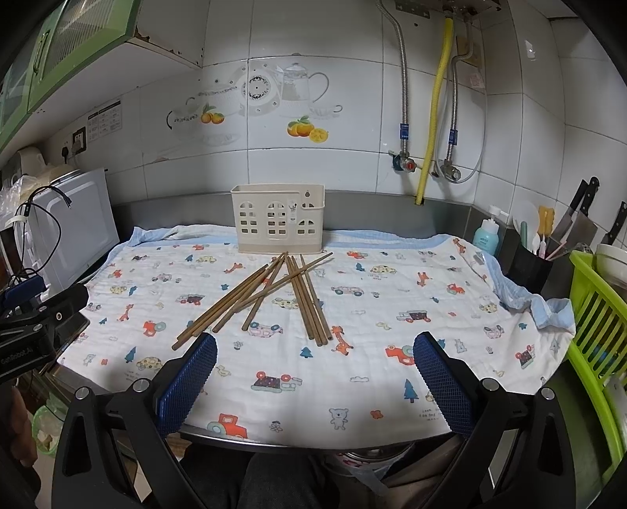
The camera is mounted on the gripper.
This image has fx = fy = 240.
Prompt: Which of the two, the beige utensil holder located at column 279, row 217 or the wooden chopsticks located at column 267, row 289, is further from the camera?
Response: I'd go with the beige utensil holder.

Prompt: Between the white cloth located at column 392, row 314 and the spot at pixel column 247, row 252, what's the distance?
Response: 13.3 inches or so.

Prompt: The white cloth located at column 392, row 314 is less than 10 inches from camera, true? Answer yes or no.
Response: No.

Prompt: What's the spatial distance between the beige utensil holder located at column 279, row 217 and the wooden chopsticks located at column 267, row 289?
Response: Estimated: 6.3 inches.

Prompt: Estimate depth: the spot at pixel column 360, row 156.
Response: About 22.5 inches from the camera.

